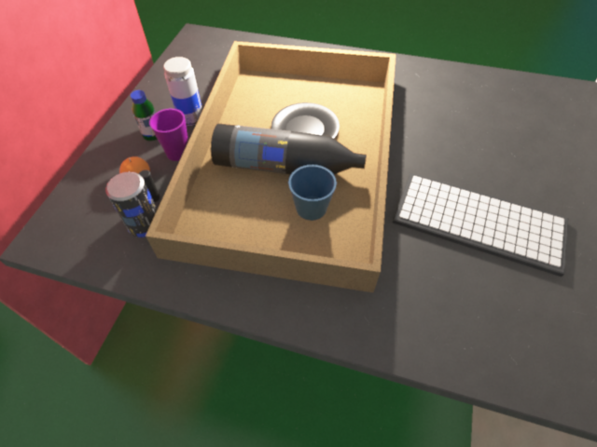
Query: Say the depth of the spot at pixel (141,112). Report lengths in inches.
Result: 35.0 inches
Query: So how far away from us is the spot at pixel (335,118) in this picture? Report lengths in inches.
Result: 38.2 inches
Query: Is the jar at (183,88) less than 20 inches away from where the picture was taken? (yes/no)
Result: No
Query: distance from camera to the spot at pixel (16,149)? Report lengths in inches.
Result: 37.6 inches
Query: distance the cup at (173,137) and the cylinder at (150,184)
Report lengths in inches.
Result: 4.5 inches
